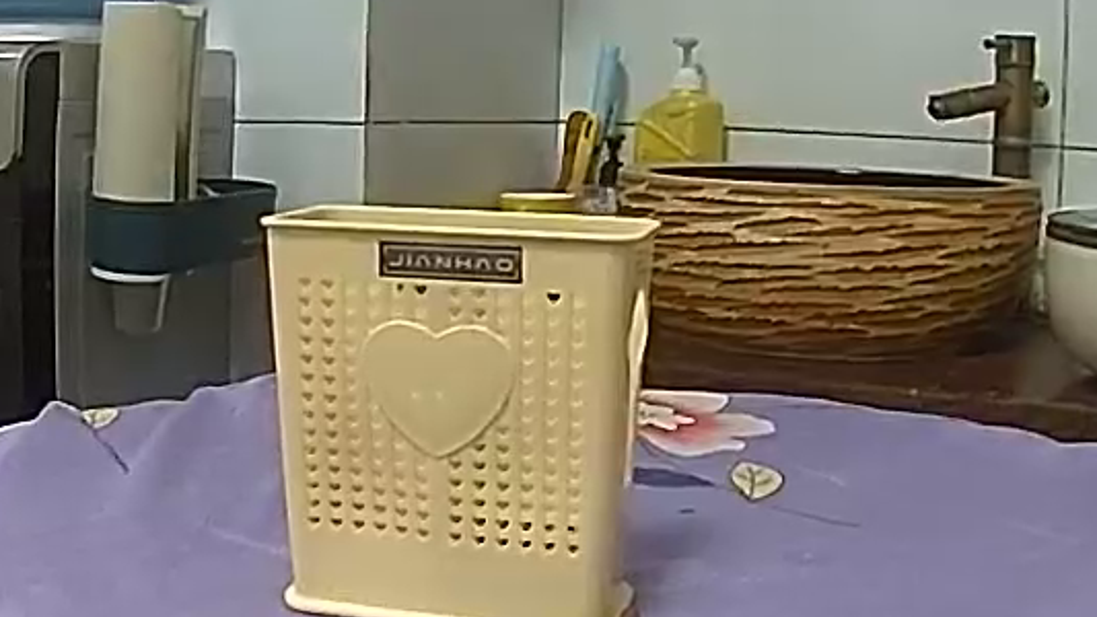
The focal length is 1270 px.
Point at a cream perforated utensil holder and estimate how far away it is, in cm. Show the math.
Position in the image: (449, 356)
Edge pixels: (281, 414), (633, 431)
Size in the image = sqrt((633 - 281)^2 + (431 - 414)^2) = 352 px
Actual size: about 13.2 cm
Depth = focal length * actual size / size in the image = 1270 * 13.2 / 352 = 47.6 cm
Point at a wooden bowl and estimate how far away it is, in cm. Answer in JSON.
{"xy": [848, 264], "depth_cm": 96.2}
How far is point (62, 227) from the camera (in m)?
0.996
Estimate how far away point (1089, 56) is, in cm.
125.8
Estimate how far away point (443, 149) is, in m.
1.264
